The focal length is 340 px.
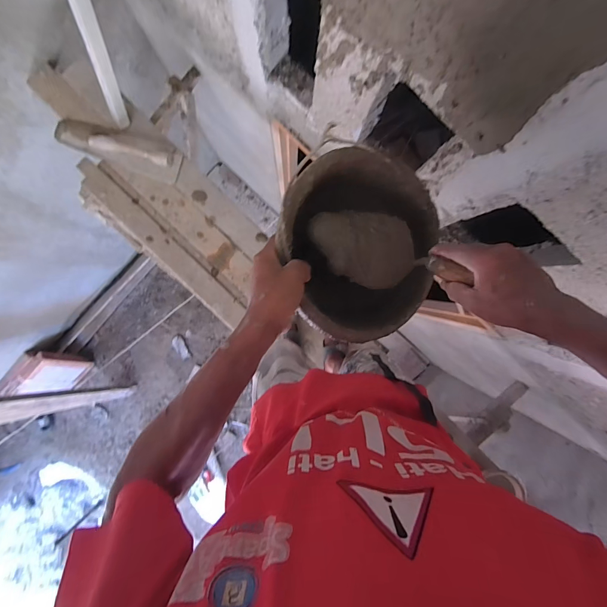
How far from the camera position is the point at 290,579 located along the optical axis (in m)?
0.20

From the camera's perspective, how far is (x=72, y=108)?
1365mm

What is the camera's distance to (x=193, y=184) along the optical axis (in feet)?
4.46

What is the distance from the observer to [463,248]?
379mm

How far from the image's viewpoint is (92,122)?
1418 mm

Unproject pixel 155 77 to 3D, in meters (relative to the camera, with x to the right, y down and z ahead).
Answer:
(-0.796, -1.210, 1.839)

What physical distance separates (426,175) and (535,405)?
1.48 metres

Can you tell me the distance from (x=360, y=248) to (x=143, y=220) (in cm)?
121.0

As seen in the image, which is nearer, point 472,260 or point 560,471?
point 472,260

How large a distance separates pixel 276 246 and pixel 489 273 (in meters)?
0.23

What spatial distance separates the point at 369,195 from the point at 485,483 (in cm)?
39.4

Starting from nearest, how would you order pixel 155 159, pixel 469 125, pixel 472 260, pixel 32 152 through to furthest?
pixel 472 260 → pixel 469 125 → pixel 155 159 → pixel 32 152

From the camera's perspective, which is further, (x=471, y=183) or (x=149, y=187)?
(x=149, y=187)

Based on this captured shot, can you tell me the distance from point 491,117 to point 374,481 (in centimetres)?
52.7

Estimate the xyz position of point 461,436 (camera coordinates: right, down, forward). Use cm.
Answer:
(68.0, 57.2, 147.5)

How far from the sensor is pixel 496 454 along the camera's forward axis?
206.4 cm

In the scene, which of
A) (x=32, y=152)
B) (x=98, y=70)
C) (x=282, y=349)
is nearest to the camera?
(x=282, y=349)

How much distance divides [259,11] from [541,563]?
40.03 inches

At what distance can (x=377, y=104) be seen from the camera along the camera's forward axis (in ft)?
2.62

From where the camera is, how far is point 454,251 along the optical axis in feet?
1.26

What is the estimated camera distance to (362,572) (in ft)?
0.65

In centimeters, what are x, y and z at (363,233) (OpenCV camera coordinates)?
(7.6, -8.8, 43.3)

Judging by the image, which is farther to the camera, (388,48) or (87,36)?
(87,36)
